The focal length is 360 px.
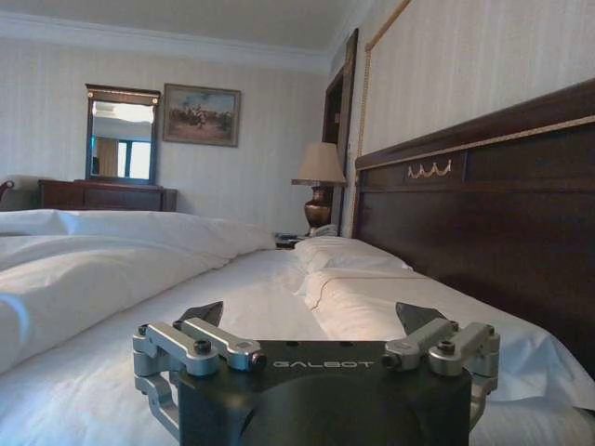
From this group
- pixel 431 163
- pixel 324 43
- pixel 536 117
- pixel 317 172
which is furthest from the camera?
pixel 324 43

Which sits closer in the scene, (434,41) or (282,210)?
(434,41)

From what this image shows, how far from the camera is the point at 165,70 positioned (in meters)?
3.826

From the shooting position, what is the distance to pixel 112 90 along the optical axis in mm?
3721

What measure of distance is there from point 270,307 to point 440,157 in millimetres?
814

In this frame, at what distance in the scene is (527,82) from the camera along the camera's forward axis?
3.241 ft

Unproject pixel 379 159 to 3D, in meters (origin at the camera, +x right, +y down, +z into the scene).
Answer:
(0.460, -0.352, 1.941)

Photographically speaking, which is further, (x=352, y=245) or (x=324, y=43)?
(x=324, y=43)

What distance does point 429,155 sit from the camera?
1.403 m

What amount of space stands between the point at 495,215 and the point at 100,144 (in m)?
3.885

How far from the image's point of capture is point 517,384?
638mm

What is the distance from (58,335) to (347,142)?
254.9cm

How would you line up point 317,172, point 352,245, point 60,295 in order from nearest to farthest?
point 60,295 → point 352,245 → point 317,172

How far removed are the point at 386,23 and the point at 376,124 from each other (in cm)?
58.9

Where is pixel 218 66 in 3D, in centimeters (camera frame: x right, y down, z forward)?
(-79.5, -170.3, 388.1)

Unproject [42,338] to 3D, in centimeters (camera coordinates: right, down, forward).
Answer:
(-45.9, 20.8, 66.1)

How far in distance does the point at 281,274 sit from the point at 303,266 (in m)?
0.215

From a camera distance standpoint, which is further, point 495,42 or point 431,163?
point 431,163

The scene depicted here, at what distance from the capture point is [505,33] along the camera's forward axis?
1.093 m

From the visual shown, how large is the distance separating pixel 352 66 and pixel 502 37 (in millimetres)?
1937

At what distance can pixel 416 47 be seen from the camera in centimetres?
173.1

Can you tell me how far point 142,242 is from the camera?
3.656ft

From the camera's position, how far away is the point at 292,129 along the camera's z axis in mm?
4026
